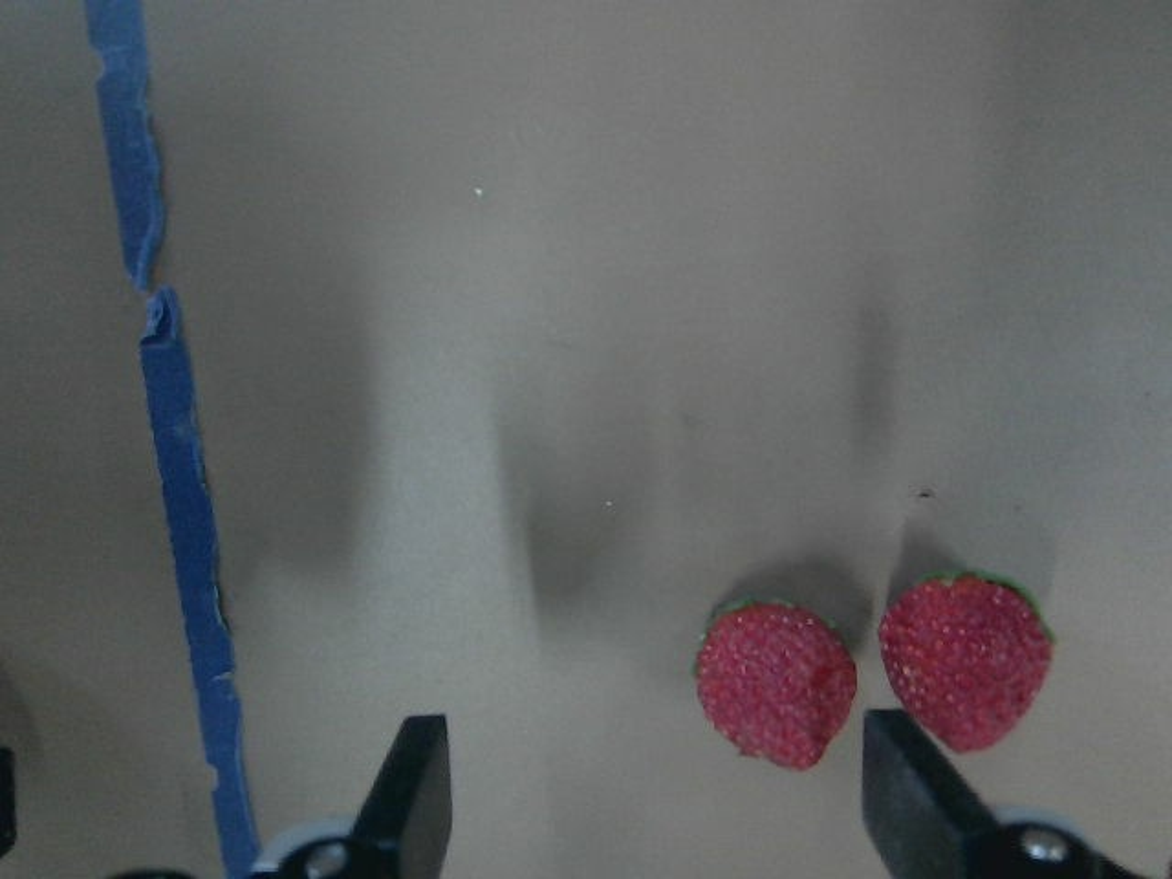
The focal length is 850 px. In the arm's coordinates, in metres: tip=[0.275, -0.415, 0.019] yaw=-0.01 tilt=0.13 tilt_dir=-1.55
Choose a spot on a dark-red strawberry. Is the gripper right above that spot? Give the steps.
Dark-red strawberry: pixel (965, 645)
Where the gripper would land: (644, 676)
Error right in the image ≈ 0.059 m
Error up in the image ≈ 0.018 m
Image right, in the arm's axes = (cos(yaw), sin(yaw)) = (cos(-0.01), sin(-0.01)) = (1.000, -0.010)
Image up, in the arm's axes = (-sin(yaw), cos(yaw)) = (0.010, 1.000)
Move = error right × image right + error up × image up = 0.059 × (1.000, -0.010) + 0.018 × (0.010, 1.000) = (0.059, 0.017) m
Goal = tip + move = (0.275, -0.415) + (0.059, 0.017) = (0.334, -0.398) m
Length of the move = √(0.059² + 0.017²) = 0.061 m
Lined up (within 0.02 m)? 0.061 ≥ 0.02, so no
